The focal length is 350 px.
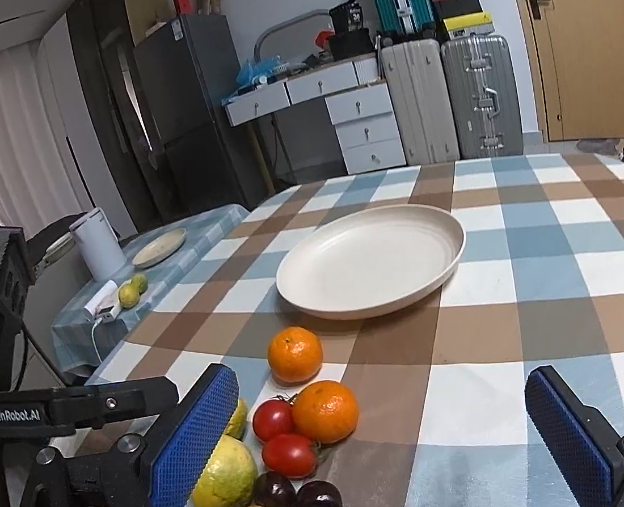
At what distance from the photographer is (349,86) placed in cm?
205.8

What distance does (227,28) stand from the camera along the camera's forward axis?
266.9cm

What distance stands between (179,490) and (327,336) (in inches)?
10.81

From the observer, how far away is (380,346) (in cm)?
30.4

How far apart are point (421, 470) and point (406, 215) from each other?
0.35m

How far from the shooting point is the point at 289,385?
0.30 meters

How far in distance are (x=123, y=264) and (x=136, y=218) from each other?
2.70m

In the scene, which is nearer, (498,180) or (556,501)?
(556,501)

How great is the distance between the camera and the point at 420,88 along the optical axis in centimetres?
189.3

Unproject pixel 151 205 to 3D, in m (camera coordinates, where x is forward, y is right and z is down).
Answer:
(3.432, -1.743, -0.524)

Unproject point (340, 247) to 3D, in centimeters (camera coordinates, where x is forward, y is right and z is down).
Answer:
(48.6, 4.0, -0.8)

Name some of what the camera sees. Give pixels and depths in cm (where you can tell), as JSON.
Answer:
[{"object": "low side table", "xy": [188, 261]}, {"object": "cream plate", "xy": [371, 267], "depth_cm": 41.7}, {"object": "checked tablecloth", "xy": [564, 278], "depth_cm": 27.9}, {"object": "guava", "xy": [227, 482], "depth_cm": 19.3}]

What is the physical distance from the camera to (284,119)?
301.4 cm

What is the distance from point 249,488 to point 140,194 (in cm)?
377.9

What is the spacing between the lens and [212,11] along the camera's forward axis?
2.58 metres

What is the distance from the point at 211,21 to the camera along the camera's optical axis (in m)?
2.47

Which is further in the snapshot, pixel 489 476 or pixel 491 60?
pixel 491 60

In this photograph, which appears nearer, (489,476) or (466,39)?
(489,476)
